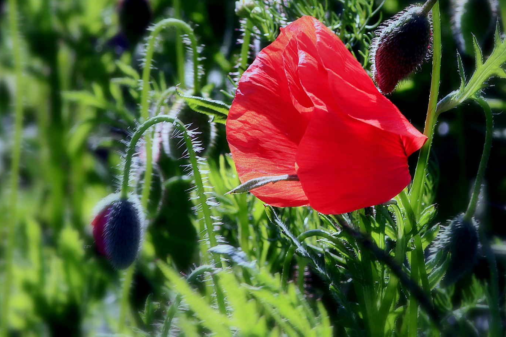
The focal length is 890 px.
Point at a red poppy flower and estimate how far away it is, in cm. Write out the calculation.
Position in the image: (318, 125)
Edges: (256, 57), (386, 201)
Size in pixels = √((386 − 256)² + (201 − 57)²) = 194 px
Real size ≈ 4.4 cm
Depth = focal length × real size ÷ size in pixels = 890 × 4.4 ÷ 194 = 20.2 cm
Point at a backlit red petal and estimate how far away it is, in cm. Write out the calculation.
Position in the image: (271, 120)
Edges: (265, 201), (283, 29)
Size in pixels = √((283 − 265)² + (201 − 29)²) = 173 px
Real size ≈ 4.1 cm
Depth = focal length × real size ÷ size in pixels = 890 × 4.1 ÷ 173 = 21.1 cm
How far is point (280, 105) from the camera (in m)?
0.213
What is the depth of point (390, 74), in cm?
21.9
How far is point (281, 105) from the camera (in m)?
0.213
